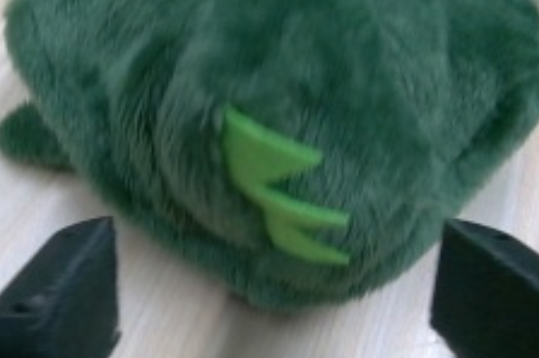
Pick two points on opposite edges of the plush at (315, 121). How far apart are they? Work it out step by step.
True size: about 16.2 cm
Edges: (3, 121), (537, 121)
Size in the image = 537 - 3 = 534 px
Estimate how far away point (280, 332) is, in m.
0.16
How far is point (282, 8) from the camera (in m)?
0.11
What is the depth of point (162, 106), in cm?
11.5
